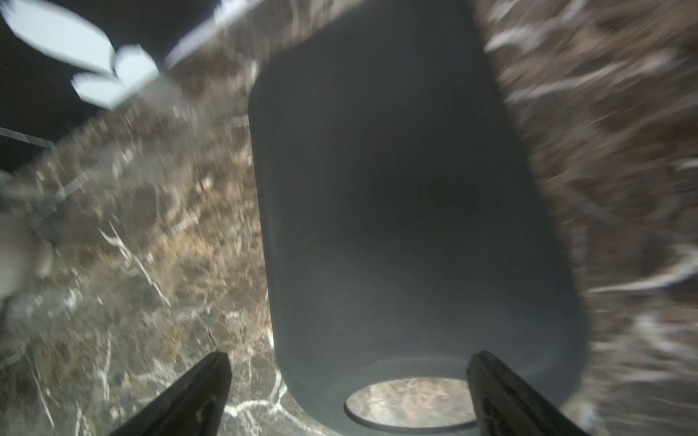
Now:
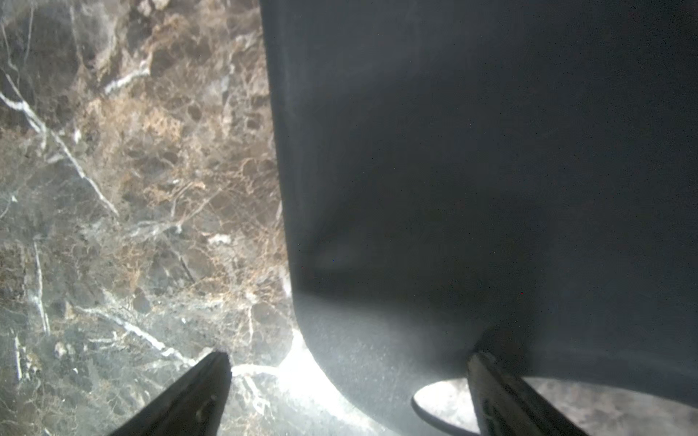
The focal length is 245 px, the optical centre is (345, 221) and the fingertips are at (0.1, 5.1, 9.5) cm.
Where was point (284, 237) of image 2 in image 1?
[269, 309]
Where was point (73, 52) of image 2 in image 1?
[154, 210]
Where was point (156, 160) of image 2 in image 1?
[197, 269]
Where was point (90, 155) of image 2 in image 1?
[157, 269]
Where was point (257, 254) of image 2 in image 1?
[254, 322]
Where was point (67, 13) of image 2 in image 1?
[154, 190]
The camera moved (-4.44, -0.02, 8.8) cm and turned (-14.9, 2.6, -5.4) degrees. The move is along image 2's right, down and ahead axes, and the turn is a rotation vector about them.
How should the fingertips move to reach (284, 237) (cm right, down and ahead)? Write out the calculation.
Same point in image 1: (269, 309)
Lens distortion: small
Corrected for the turn = (269, 309) rotated by (14.9, -2.6, 5.4) degrees = (256, 235)
Parallax in x = 256 − 284 = -28 px
Pixels from centre = 256 − 345 = -89 px
Depth = (focal length × move right − pixels from centre × move ahead) ÷ parallax = (245 × (-4.44) − (-89) × 8.8) ÷ (-28) = (-1087.8 − (-783.2)) ÷ (-28) = -304.6 ÷ (-28) = 10.9 cm
Right of the camera = (x − centre x) × depth ÷ focal length = (284 − 345) × 10.9 ÷ 245 = -2.7 cm
Down from the camera = (y − centre y) × depth ÷ focal length = (237 − 221) × 10.9 ÷ 245 = 0.7 cm
Offset = (right, down, depth) − fingertips = (-2.7, 0.7, 10.9) − (0.1, 5.1, 9.5) = (-2.8, -4.4, 1.4) cm
Between the fingers? no
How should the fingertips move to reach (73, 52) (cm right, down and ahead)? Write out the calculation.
Same point in image 1: (154, 210)
Lens distortion: small, but non-square pixels can throw off triangulation
Estimated depth ≈ 14.0 cm
Right of the camera ≈ -15.5 cm
Down from the camera ≈ -9.1 cm
Offset = (right, down, depth) − fingertips = (-15.5, -9.1, 14.0) − (0.1, 5.1, 9.5) = (-15.6, -14.2, 4.5) cm
Between the fingers? no
